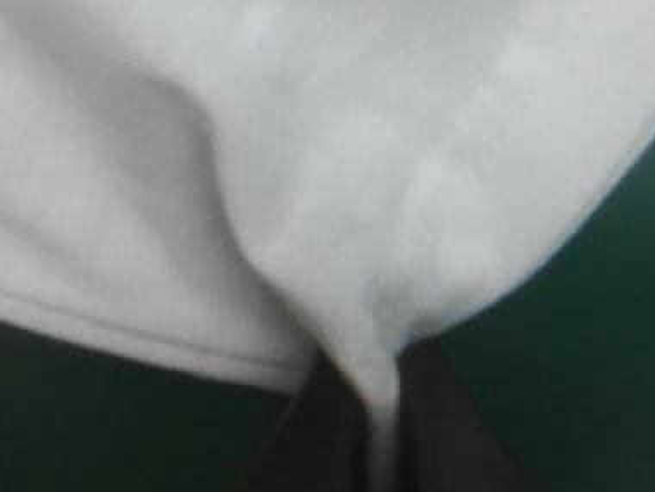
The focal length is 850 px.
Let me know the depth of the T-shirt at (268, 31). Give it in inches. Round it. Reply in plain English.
Relative to the camera, the T-shirt at (268, 31) sits at a depth of 4 inches.
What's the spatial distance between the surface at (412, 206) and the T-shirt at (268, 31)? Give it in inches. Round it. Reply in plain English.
The segment joining the surface at (412, 206) and the T-shirt at (268, 31) has a length of 1 inch.
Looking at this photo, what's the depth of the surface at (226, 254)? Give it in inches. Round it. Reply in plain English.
From the viewpoint of this photo, the surface at (226, 254) is 5 inches away.
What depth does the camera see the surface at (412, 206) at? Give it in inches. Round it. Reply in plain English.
Seen from the camera, the surface at (412, 206) lies at a depth of 4 inches.
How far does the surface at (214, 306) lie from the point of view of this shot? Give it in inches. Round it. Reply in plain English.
The surface at (214, 306) sits 5 inches from the camera.
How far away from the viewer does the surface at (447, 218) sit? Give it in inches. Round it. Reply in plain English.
The surface at (447, 218) appears at a camera distance of 4 inches.
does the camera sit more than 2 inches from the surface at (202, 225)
yes
